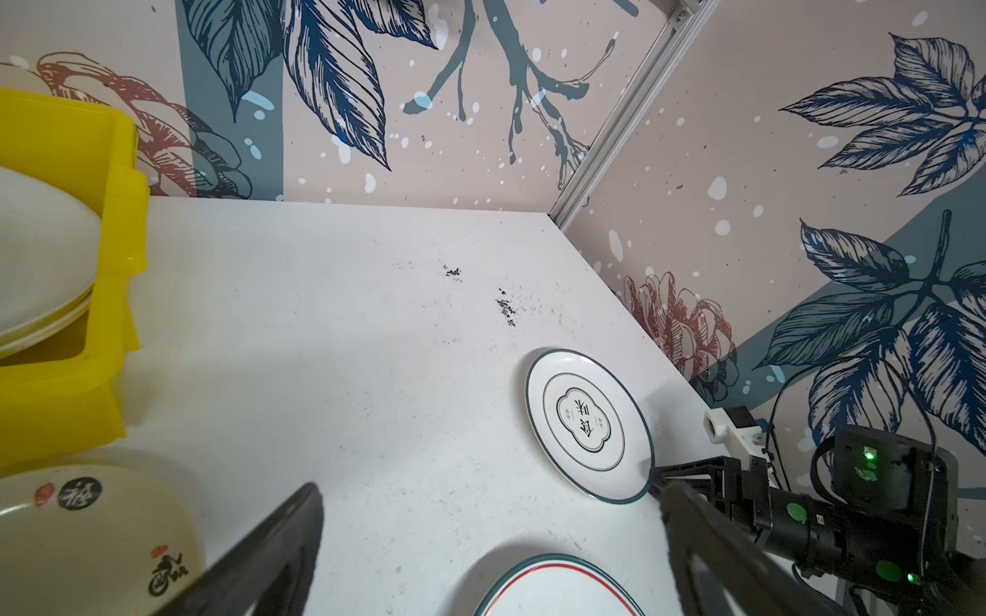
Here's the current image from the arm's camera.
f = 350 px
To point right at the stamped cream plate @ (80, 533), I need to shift nine inches to the left and four inches down.
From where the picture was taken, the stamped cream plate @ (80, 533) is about eight inches away.
